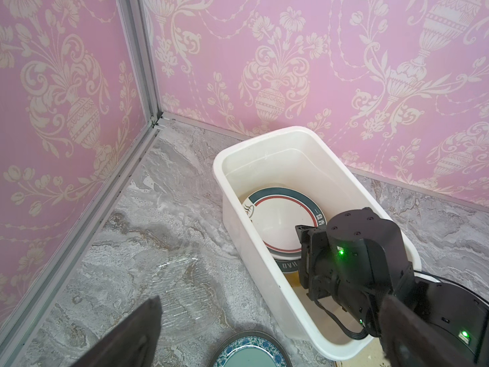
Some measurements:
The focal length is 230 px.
Q: How much up or down, in end-effector terms, separates the jaws' aim from the plate at column 250, row 360 (cm)?
A: 33.9 down
Q: Is the plate at column 250, row 360 positioned to the left or right of the gripper in this frame?
A: left
Q: Compute the lateral displacement of the white plastic bin at column 287, row 158 from the center of the fingertips. (Unit: cm)
A: 4.4 to the right
Q: Suppose you drive the end effector forward by 10 cm. Would you still come up short of the plate at column 250, row 360?
A: Yep
Q: Quick check: fingertips to the white plastic bin at column 287, row 158, along the approach axis, how far (cm)? Digits only.
A: 41.1
